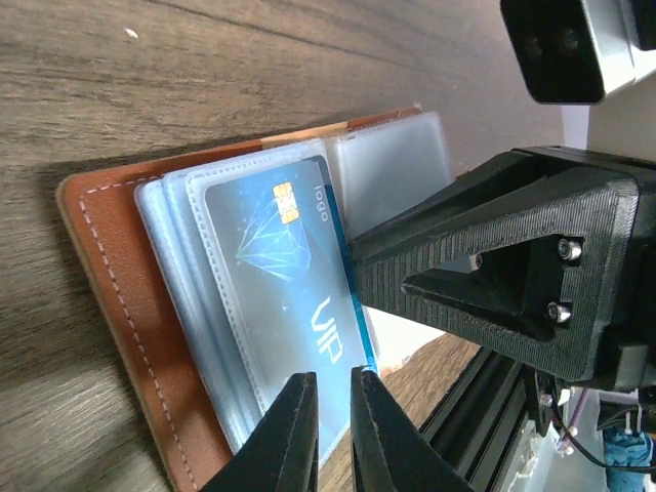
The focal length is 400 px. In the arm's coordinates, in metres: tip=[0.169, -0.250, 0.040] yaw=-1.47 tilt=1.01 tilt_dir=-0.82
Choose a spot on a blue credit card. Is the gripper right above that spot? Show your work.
Blue credit card: pixel (290, 301)
Where the gripper would land: (270, 383)
Error right in the picture ≈ 0.006 m
Error up in the picture ≈ 0.022 m
Picture right, in the arm's axes = (cos(yaw), sin(yaw)) = (cos(-1.47), sin(-1.47)) = (0.101, -0.995)
Picture up, in the arm's axes = (-sin(yaw), cos(yaw)) = (0.995, 0.101)
Move = error right * picture right + error up * picture up = 0.006 * (0.101, -0.995) + 0.022 * (0.995, 0.101) = (0.022, -0.004) m
Goal = tip + move = (0.169, -0.250) + (0.022, -0.004) = (0.191, -0.254) m
Distance to move = sqrt(0.022^2 + (-0.004)^2) = 0.022 m
Lined up (within 0.02 m)? 0.022 >= 0.02, so no
